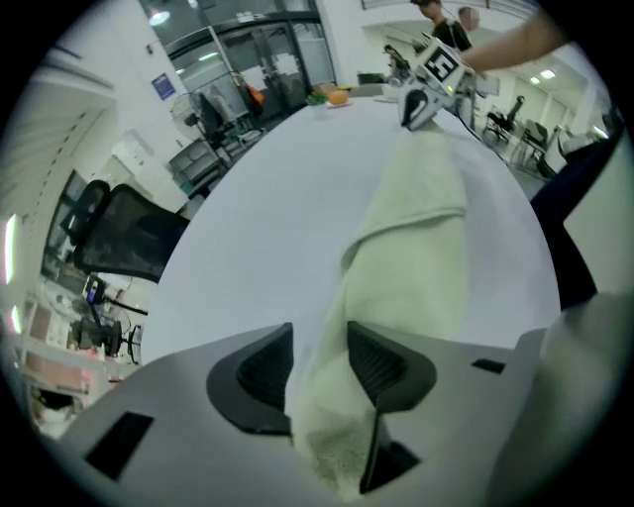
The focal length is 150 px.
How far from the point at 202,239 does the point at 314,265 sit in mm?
214

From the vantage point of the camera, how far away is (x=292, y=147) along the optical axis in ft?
1.029

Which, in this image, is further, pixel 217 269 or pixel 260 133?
pixel 260 133

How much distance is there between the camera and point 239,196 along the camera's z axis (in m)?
0.258

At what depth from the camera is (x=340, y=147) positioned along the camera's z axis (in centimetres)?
26.6

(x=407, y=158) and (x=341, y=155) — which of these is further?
(x=341, y=155)

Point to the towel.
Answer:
[416, 228]

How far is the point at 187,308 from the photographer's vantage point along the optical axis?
16.3 centimetres

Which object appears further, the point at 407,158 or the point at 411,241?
the point at 407,158

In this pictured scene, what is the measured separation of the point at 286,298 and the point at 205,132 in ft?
10.698

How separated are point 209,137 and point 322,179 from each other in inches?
123.36

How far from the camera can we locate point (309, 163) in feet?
0.834

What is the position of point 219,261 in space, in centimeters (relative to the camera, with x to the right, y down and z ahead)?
(-13.8, 1.3, 18.9)

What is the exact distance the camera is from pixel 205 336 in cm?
13.9

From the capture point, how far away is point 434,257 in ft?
0.430

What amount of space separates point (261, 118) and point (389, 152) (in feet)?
12.102

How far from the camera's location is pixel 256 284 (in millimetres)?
159

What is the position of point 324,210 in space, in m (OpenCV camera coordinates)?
(0.010, -0.055, 0.189)
